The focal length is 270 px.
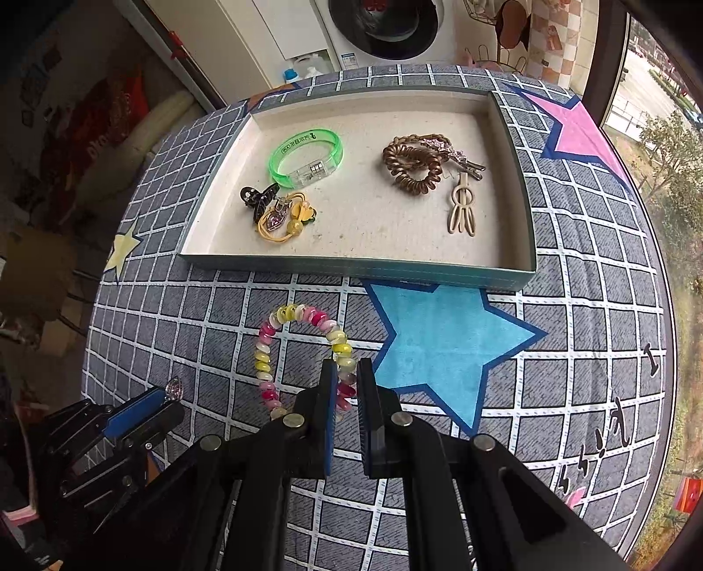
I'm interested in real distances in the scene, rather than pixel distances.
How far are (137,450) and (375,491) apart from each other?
0.155 m

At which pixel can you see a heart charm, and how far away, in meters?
[275, 220], 0.230 meters

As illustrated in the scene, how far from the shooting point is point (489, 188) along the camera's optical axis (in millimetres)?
188

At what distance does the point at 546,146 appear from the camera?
18.6 centimetres

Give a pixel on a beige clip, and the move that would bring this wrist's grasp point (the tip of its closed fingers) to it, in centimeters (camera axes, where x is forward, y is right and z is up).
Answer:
(461, 211), offset (5.6, 8.8, 10.4)

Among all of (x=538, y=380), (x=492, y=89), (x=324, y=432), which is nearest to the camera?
(x=324, y=432)

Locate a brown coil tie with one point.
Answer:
(411, 169)

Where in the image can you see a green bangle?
(307, 154)

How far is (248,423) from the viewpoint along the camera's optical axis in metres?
0.190

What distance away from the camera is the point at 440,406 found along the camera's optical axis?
0.520 feet

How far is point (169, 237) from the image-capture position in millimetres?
288

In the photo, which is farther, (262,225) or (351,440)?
(262,225)

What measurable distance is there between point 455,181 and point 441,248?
0.067 meters

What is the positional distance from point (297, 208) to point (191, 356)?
0.168 m

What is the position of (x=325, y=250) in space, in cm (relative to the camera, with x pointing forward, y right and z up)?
(21.1, -1.5, 3.9)

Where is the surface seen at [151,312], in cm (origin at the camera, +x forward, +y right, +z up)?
(25.9, -22.6, -1.4)

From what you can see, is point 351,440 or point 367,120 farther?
point 367,120

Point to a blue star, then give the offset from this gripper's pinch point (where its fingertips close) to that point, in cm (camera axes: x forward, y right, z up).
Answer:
(439, 343), offset (4.2, 6.2, 0.8)

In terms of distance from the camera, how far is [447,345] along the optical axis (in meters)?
0.169

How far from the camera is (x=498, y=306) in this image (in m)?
0.166

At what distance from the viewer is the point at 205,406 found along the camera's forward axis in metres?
0.204

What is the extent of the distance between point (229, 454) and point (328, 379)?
0.050 meters
